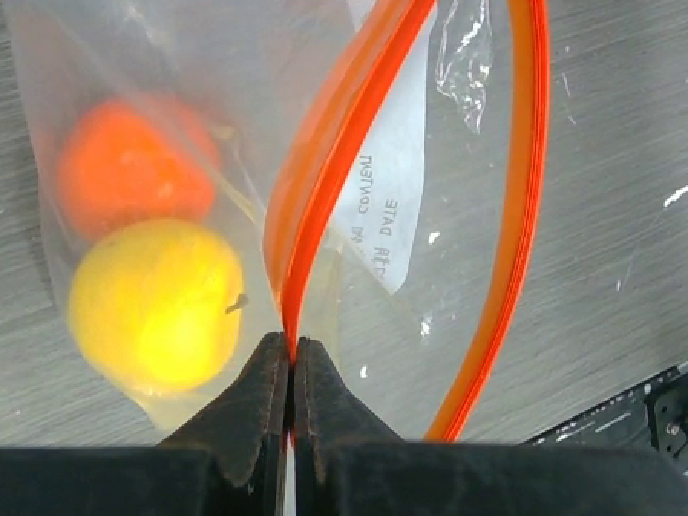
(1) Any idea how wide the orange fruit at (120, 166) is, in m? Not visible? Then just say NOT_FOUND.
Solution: 0.076 m
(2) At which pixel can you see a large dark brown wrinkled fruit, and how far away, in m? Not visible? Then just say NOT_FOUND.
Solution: NOT_FOUND
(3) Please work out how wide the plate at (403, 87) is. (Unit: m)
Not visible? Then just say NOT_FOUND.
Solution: NOT_FOUND
